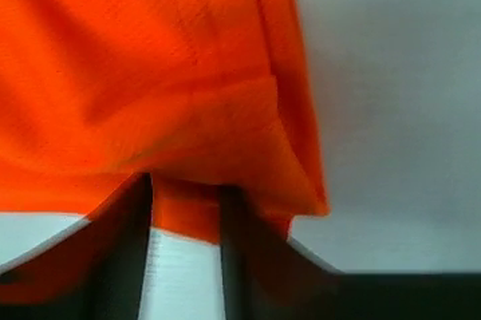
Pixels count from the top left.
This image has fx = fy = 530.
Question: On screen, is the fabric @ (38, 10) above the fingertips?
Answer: yes

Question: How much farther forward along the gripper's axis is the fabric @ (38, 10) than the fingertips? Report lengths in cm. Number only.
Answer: 2.4

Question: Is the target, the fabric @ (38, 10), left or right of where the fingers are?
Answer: left

